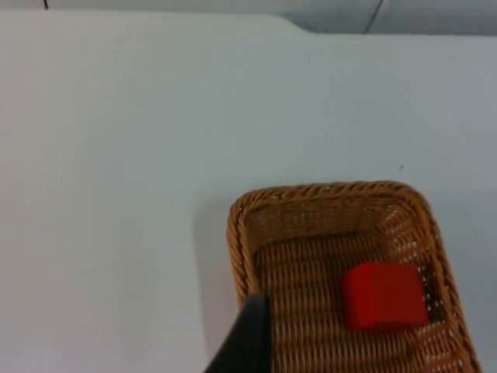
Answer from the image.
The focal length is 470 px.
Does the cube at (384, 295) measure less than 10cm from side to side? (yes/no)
yes
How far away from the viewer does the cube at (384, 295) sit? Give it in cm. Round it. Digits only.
40
